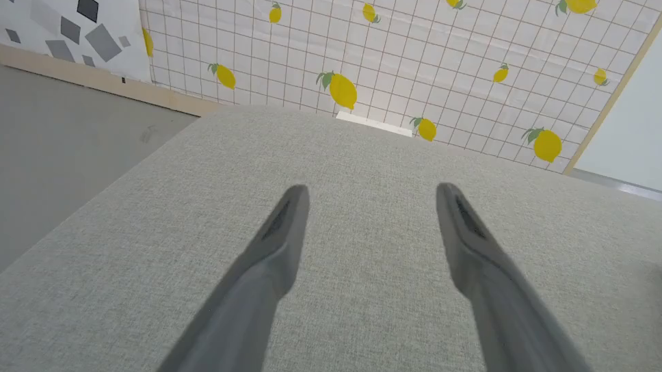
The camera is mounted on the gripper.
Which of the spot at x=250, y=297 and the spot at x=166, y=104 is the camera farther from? The spot at x=166, y=104.
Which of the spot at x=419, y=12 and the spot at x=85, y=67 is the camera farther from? The spot at x=85, y=67.
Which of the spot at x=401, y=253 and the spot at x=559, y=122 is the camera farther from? The spot at x=559, y=122.
